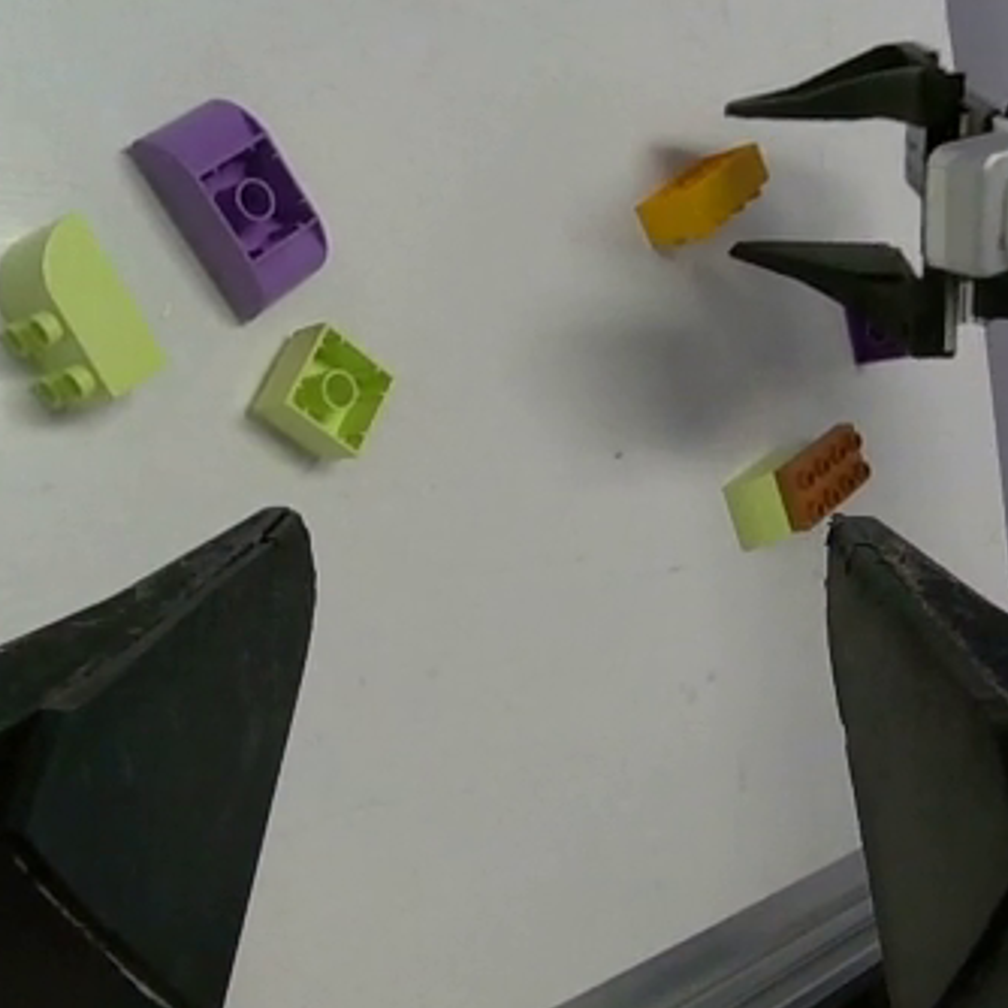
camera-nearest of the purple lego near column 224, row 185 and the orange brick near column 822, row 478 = the purple lego
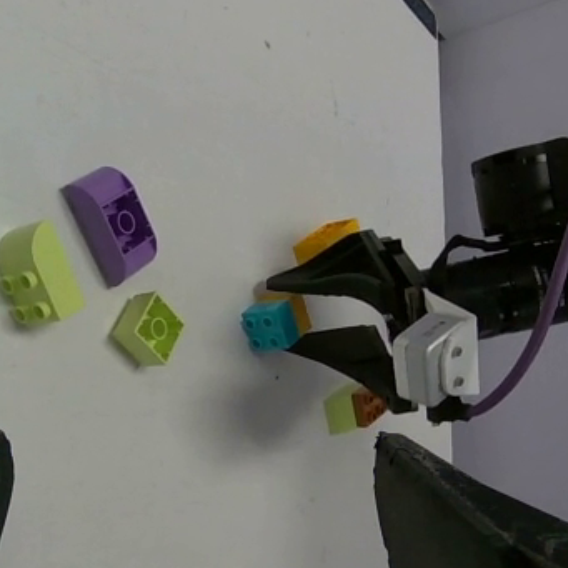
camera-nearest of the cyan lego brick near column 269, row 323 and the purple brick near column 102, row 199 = the purple brick
